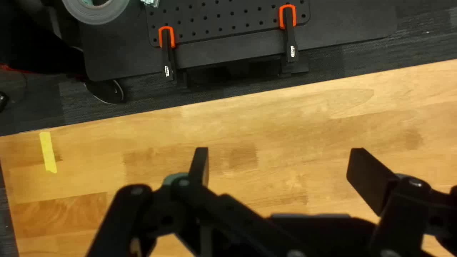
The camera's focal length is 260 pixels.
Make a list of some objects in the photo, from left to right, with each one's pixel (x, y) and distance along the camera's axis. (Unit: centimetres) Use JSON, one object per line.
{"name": "black shoe", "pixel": [4, 98], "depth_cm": 136.5}
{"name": "yellow tape strip", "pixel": [49, 157], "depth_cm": 55.4}
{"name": "orange black clamp", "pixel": [166, 36], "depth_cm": 52.1}
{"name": "black perforated board", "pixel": [191, 20], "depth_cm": 52.7}
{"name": "orange black clamp", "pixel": [287, 15], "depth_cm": 48.5}

